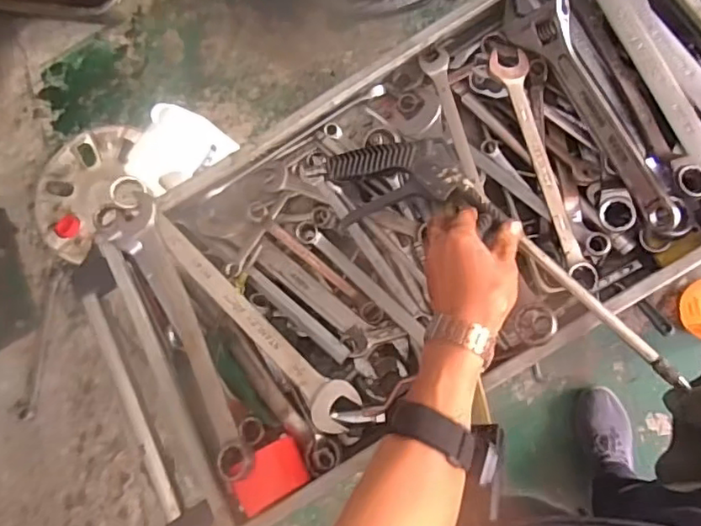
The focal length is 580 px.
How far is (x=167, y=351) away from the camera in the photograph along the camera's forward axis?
591mm

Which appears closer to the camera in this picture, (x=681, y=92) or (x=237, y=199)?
(x=681, y=92)

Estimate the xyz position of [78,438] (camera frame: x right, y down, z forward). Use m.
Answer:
(-0.614, 0.397, 1.424)

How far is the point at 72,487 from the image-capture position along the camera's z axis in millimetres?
1396

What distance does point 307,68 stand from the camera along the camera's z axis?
1460 mm

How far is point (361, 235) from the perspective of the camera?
1.970 feet

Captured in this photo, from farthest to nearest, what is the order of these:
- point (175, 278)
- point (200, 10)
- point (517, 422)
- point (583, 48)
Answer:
1. point (200, 10)
2. point (517, 422)
3. point (175, 278)
4. point (583, 48)

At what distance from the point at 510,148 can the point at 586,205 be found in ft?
0.315

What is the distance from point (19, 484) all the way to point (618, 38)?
60.70 inches

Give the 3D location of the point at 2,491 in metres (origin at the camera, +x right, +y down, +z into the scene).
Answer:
(-0.787, 0.518, 1.450)

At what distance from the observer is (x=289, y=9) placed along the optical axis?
147.4 centimetres

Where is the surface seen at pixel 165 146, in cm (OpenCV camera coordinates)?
(-36.6, -23.6, 119.4)

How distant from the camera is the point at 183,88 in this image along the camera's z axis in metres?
1.507

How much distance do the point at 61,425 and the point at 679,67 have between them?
146.2 cm

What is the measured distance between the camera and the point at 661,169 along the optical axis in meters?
0.493

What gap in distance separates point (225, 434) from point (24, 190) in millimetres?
1384

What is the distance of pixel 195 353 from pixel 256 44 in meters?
1.141

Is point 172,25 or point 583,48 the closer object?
point 583,48

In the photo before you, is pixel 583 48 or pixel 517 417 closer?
pixel 583 48

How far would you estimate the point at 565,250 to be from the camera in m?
0.534

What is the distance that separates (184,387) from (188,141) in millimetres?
734

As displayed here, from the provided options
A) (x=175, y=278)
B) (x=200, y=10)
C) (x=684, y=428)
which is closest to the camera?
(x=684, y=428)

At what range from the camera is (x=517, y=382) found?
1169 millimetres
